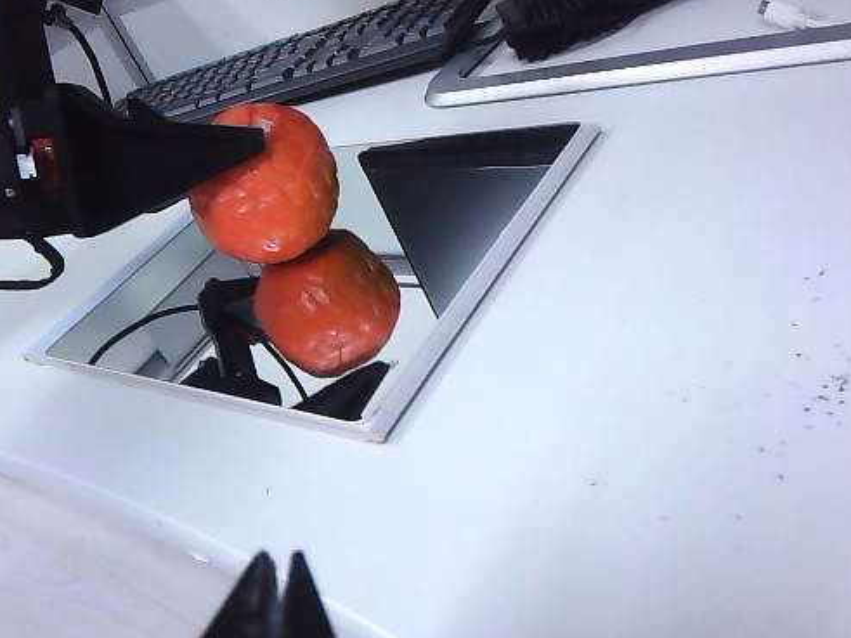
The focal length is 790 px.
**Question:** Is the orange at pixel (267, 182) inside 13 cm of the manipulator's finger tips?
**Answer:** no

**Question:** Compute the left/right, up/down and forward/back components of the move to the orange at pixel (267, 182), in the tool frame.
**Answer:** left by 3.5 cm, down by 7.0 cm, forward by 24.9 cm

